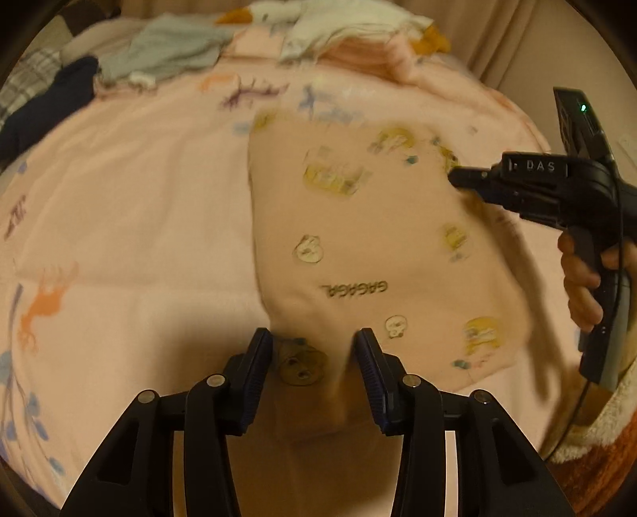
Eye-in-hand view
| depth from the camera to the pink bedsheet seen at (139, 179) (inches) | 5 |
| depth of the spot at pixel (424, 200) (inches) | 7 |
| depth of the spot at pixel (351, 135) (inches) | 7 |
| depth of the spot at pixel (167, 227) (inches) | 5 |
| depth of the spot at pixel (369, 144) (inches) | 7 |
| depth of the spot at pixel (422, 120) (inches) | 11 |
